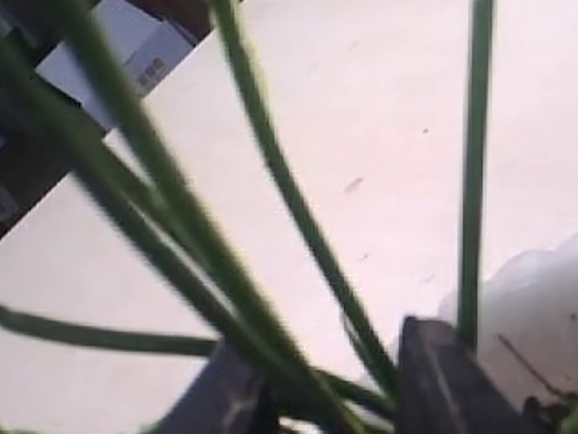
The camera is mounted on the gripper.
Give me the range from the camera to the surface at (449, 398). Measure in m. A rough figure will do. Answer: 0.10 m
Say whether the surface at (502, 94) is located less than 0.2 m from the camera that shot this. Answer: no
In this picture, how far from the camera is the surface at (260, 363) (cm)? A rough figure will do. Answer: 10 cm
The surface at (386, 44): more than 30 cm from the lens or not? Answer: yes
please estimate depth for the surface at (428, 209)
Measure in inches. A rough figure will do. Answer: 14 in
